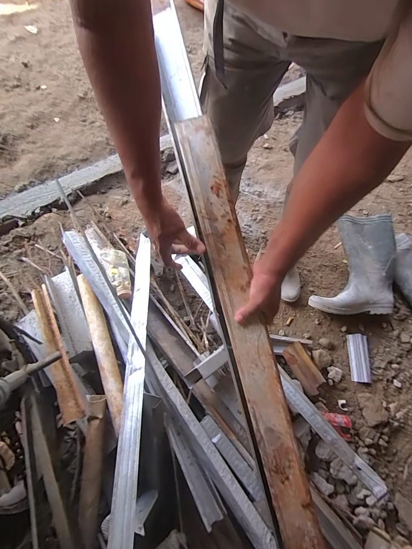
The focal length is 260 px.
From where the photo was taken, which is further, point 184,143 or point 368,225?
point 368,225

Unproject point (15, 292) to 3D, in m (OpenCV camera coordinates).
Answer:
(-0.644, 0.061, 0.868)

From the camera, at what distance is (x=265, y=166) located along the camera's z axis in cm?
118.9

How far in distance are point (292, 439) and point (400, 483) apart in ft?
1.987

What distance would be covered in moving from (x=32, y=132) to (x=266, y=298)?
139.8 centimetres

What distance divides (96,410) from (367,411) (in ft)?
2.671

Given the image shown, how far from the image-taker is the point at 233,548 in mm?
670

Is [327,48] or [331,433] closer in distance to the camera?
[327,48]

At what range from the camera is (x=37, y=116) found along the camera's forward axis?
1.237 meters

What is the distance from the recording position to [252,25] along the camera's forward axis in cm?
43.0

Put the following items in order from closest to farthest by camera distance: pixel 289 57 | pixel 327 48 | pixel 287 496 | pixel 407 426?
1. pixel 327 48
2. pixel 289 57
3. pixel 287 496
4. pixel 407 426

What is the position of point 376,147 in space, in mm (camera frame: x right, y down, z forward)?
(201, -149, 302)

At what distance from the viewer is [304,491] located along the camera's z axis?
19.02 inches

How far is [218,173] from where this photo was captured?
0.490 metres

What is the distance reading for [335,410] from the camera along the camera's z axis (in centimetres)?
83.8

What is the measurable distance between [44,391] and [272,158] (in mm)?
1268

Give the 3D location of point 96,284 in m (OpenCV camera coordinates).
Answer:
(-0.310, 0.028, 0.727)

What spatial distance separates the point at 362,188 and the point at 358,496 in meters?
0.869

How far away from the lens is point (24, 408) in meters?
0.508

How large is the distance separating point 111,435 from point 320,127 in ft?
2.908

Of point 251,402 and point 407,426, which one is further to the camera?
point 407,426

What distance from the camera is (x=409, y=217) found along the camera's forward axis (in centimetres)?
113.4

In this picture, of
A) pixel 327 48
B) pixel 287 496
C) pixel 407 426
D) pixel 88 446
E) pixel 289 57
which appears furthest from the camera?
pixel 407 426
